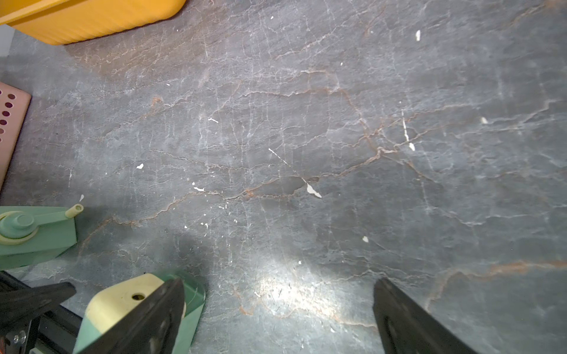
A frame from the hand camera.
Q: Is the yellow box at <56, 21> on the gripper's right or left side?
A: Left.
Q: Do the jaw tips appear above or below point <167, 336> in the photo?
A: Above.
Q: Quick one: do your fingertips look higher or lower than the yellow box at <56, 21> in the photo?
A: Lower.
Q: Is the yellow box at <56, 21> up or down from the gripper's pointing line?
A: Up.
